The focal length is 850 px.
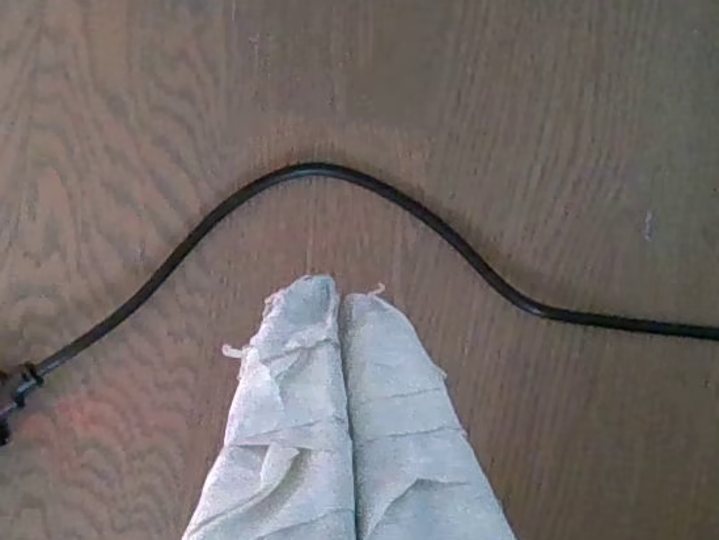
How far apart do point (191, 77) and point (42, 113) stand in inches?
3.95

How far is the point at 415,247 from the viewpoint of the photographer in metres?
0.56

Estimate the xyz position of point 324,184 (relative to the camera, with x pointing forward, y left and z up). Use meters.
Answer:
(0.555, 0.025, 0.054)

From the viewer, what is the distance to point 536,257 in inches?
22.28

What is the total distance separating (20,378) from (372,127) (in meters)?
0.28

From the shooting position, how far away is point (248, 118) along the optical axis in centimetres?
55.3

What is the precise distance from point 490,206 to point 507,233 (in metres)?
0.02

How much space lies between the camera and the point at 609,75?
1.877 ft

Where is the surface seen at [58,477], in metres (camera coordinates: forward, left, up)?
(0.538, 0.201, -0.138)

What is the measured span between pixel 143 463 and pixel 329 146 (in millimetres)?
240

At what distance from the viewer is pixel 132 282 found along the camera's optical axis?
1.790ft

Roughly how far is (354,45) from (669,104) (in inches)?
7.98

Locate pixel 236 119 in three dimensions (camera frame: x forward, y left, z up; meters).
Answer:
(0.552, 0.081, 0.096)

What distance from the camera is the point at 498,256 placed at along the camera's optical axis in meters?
0.56

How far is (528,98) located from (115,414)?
33.5cm

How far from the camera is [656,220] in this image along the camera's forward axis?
1.879 ft

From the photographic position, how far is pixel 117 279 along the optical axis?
54.5cm

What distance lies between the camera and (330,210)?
55.5 centimetres
